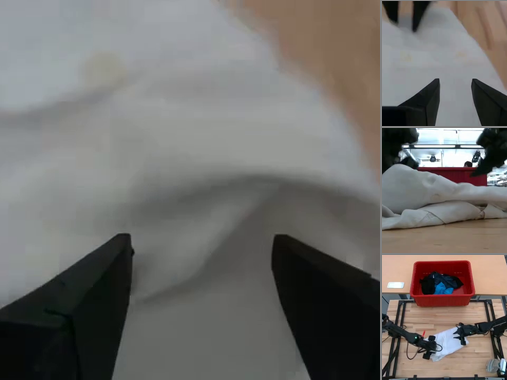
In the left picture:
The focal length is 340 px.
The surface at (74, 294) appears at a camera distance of 6.6cm.
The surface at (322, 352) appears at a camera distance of 7.9cm.
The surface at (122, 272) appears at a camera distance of 8.7cm.
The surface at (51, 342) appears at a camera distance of 4.9cm.
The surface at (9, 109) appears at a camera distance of 14.9cm.
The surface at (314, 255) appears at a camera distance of 9.0cm.
